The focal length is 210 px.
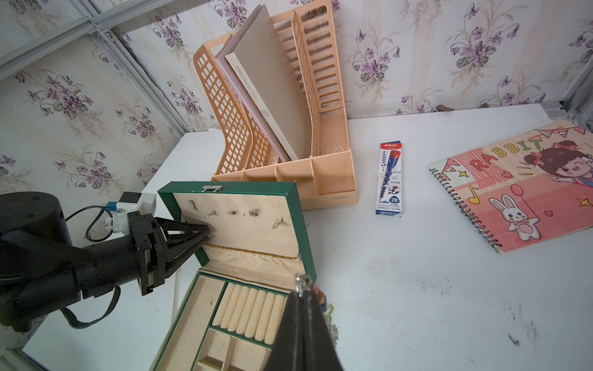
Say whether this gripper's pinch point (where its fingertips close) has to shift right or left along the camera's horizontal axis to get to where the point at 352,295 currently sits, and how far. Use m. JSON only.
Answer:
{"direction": "right", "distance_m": 0.091}

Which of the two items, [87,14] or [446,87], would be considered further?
[87,14]

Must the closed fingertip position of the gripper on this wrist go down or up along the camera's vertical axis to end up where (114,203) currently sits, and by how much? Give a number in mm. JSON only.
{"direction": "up", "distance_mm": 22}

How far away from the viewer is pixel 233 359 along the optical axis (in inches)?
12.18

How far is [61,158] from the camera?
569 millimetres

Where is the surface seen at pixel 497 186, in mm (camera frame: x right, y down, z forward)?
(369, 4, 384)

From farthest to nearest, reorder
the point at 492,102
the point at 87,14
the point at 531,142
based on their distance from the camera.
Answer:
1. the point at 87,14
2. the point at 492,102
3. the point at 531,142

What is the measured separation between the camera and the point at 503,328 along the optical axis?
28.0cm

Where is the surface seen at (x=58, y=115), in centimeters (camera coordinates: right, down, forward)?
(-65.0, -17.3, 56.2)

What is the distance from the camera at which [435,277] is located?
0.334 metres

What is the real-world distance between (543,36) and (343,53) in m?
0.402

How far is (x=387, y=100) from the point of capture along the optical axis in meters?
0.592

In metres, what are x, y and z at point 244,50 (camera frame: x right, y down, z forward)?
(-0.086, -0.199, 0.331)

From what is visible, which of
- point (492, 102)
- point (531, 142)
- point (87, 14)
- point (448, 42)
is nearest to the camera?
point (531, 142)

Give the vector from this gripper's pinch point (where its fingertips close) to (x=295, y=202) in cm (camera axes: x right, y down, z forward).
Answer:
(-0.5, -2.9, 17.6)

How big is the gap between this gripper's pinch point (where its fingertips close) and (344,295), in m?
0.299

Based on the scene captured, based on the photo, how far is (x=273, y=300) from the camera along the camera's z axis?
1.102 feet

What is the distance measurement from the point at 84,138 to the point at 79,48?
0.766 ft

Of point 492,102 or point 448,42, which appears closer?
point 448,42

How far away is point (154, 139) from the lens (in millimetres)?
794

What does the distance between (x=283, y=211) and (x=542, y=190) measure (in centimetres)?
45.3

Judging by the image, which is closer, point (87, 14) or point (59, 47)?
point (59, 47)

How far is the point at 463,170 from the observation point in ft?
1.376

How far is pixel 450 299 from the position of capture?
313 mm

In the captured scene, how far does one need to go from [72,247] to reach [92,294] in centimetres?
5.8

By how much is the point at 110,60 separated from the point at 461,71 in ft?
3.317

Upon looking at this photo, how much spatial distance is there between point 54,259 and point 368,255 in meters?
0.413
